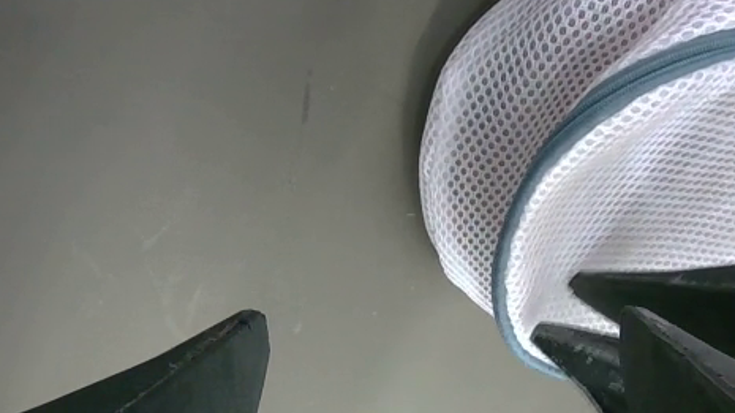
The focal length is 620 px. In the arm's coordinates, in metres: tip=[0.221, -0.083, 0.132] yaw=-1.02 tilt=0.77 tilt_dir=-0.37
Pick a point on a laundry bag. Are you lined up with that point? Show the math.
Laundry bag: at (644, 116)
Where the gripper would land, going straight down: (251, 188)
Offset right in the image ≈ 0.094 m
Offset up in the image ≈ 0.033 m
Image right, in the arm's axes = (cos(yaw), sin(yaw)) = (cos(-1.02), sin(-1.02)) = (0.523, -0.852)
Image up, in the arm's axes = (-sin(yaw), cos(yaw)) = (0.852, 0.523)
Move = offset right · image right + offset up · image up = 0.094 · (0.523, -0.852) + 0.033 · (0.852, 0.523) = (0.077, -0.063) m
Goal = tip + move = (0.221, -0.083) + (0.077, -0.063) = (0.298, -0.146) m
Length of the move = √(0.077² + (-0.063)²) = 0.099 m
Lined up (within 0.02 m)? 0.099 ≥ 0.02, so no
